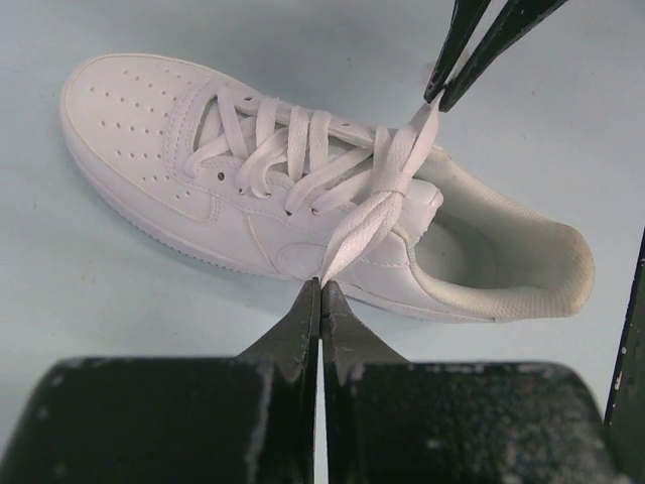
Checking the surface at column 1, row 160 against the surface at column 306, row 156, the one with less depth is the surface at column 306, row 156.
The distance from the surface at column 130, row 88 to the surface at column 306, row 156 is 99 millimetres.
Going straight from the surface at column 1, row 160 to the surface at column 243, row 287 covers 159 millimetres.
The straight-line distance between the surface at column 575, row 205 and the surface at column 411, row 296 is 215 millimetres.
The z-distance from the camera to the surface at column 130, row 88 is 195 millimetres.
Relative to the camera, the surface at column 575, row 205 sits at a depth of 318 millimetres.
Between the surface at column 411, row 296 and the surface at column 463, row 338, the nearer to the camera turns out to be the surface at column 411, row 296.
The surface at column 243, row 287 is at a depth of 255 millimetres.
